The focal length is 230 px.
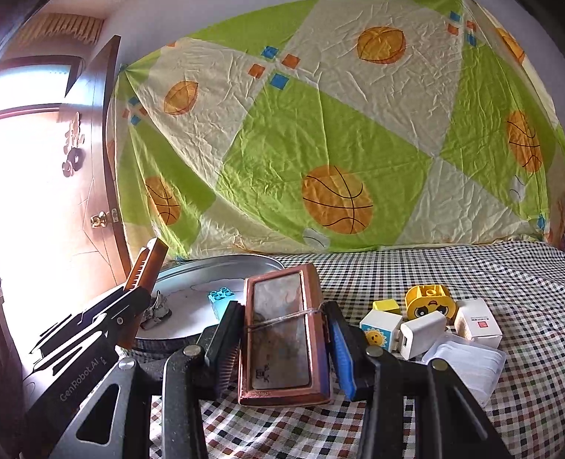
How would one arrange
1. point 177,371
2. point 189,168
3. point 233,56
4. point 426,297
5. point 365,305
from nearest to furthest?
1. point 177,371
2. point 426,297
3. point 365,305
4. point 233,56
5. point 189,168

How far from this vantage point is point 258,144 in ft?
1.681

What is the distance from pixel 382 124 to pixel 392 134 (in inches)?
1.25

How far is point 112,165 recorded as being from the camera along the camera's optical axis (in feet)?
2.181

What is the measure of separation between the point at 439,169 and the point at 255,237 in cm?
48.5

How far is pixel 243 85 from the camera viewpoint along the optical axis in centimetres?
49.1

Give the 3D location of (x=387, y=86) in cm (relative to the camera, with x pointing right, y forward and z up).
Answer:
(23.2, 39.5, 32.3)

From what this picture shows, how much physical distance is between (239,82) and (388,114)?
367mm

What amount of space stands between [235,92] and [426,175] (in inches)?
19.47

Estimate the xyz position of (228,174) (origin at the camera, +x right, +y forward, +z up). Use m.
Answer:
(-0.137, 0.557, 0.140)

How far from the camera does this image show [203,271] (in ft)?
1.372

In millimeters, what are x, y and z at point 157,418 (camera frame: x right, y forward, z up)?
(-115, 128, -168)

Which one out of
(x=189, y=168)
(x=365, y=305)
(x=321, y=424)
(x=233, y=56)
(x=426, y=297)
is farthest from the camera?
(x=189, y=168)

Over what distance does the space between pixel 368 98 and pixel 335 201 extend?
0.251 metres

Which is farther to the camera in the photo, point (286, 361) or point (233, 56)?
point (233, 56)

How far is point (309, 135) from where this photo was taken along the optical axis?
47.4cm

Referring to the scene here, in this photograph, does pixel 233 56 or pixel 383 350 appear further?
pixel 233 56

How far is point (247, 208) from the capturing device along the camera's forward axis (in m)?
0.574

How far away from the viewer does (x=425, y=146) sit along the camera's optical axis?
1.309ft

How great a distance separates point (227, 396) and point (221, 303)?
13.2cm

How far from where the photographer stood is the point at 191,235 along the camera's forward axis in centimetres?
64.1

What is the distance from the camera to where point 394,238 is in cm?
47.5

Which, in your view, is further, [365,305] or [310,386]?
[365,305]
